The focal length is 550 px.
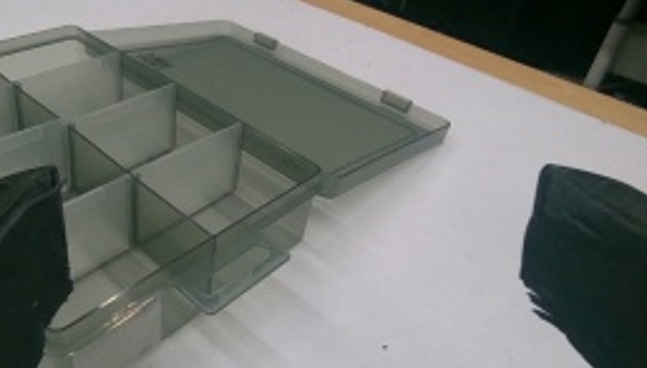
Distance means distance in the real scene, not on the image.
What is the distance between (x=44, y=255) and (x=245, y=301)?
0.505ft

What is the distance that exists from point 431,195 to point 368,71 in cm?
14.6

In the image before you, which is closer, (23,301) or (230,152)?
(23,301)

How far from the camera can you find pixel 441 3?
1923mm

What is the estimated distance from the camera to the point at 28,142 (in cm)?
22.0

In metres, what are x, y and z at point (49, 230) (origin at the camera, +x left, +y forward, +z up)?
(0.042, 0.079, -0.007)

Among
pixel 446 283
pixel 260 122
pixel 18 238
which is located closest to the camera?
pixel 18 238

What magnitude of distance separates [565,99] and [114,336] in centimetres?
42.7

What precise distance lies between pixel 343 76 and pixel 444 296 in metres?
0.190

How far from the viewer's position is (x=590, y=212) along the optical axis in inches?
3.31

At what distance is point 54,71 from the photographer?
0.268 meters

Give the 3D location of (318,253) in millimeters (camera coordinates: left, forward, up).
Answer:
(3, 257, -32)

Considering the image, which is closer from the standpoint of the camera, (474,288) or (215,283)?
(215,283)

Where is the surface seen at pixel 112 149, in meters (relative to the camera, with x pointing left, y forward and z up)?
(0.106, 0.262, 0.017)

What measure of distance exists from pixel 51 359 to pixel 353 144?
0.213 m

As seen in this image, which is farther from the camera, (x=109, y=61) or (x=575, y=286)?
(x=109, y=61)

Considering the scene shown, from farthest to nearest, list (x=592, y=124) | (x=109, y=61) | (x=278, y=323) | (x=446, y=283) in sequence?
(x=592, y=124) → (x=109, y=61) → (x=446, y=283) → (x=278, y=323)

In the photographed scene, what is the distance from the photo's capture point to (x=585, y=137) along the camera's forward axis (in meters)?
0.393

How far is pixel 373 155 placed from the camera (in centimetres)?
30.7

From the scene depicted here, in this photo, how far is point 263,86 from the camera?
36.8cm

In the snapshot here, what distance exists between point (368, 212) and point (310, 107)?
0.101 metres

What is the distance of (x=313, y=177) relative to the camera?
0.232 metres

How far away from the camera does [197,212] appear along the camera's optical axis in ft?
0.859
